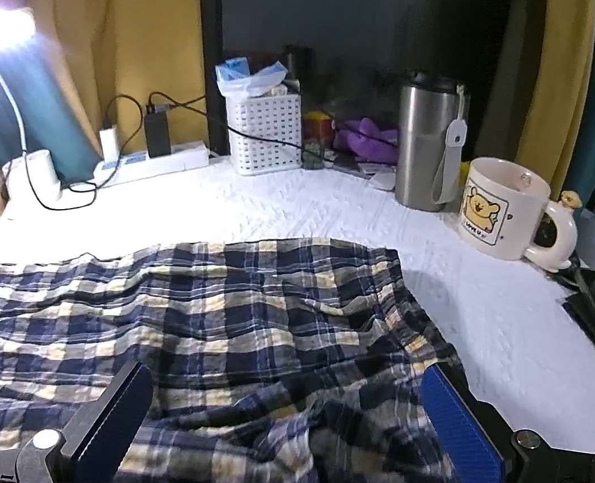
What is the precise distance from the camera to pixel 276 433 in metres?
0.134

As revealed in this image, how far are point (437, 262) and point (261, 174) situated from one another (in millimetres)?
281

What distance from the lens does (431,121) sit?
33.8 centimetres

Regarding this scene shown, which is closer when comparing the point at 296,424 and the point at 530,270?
the point at 296,424

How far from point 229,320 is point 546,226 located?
328mm

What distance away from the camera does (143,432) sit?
0.474ft

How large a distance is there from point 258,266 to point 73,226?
0.906ft

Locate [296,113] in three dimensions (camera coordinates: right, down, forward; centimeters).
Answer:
(-0.1, -18.0, 46.6)

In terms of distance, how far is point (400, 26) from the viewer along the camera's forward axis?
53.8 centimetres

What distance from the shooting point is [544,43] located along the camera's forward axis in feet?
1.445

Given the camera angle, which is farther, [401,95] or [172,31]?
[172,31]

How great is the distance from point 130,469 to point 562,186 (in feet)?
2.717

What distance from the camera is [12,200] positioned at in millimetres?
427

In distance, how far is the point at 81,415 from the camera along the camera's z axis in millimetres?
70

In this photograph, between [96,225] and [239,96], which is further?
[239,96]

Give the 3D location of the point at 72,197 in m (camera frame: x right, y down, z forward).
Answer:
(-0.349, -0.076, 0.458)

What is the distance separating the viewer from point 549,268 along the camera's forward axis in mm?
293

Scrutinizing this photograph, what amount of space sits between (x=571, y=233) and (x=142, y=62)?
59.7 cm

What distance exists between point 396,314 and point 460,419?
0.518 feet

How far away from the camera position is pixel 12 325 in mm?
228

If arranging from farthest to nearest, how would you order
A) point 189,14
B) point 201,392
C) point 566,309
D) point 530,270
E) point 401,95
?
point 189,14, point 401,95, point 530,270, point 566,309, point 201,392

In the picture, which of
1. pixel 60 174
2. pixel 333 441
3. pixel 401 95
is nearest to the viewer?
pixel 333 441

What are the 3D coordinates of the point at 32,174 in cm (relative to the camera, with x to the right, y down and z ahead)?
(-41.9, -11.8, 42.9)
